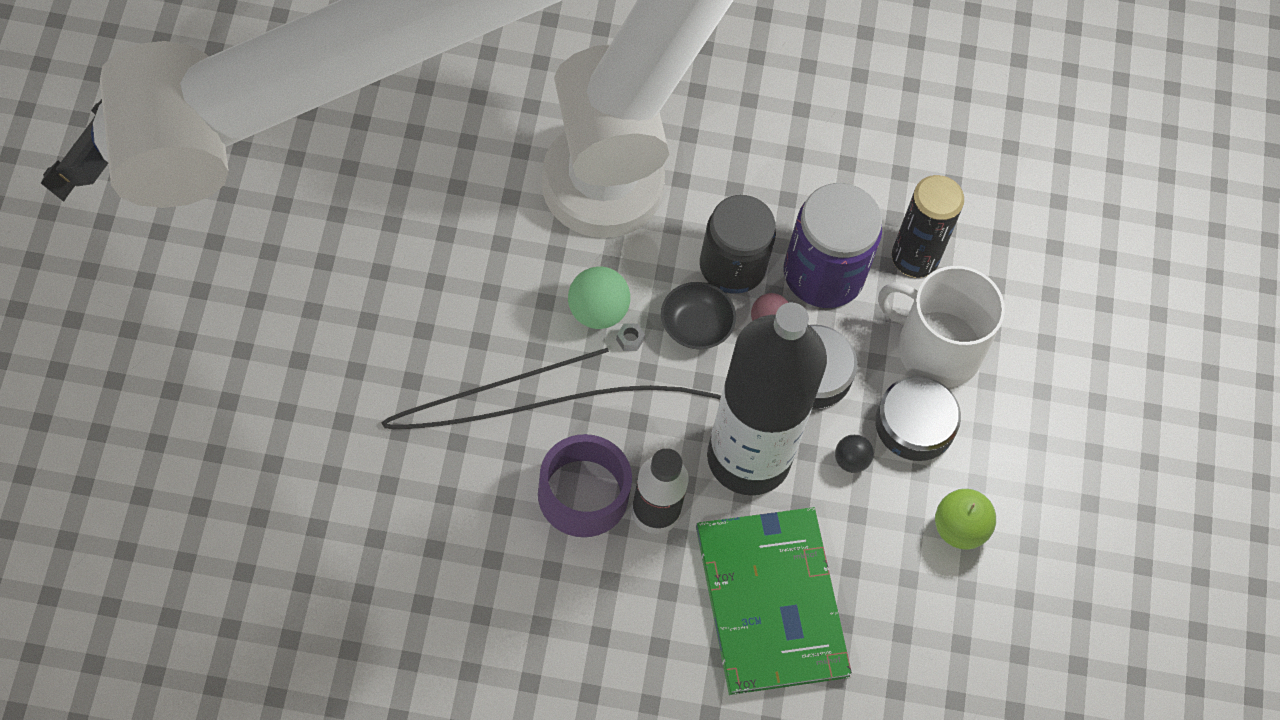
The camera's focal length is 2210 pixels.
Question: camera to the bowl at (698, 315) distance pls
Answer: 2.34 meters

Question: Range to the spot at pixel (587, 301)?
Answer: 2.28 meters

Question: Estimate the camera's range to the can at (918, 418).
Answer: 2.27 meters

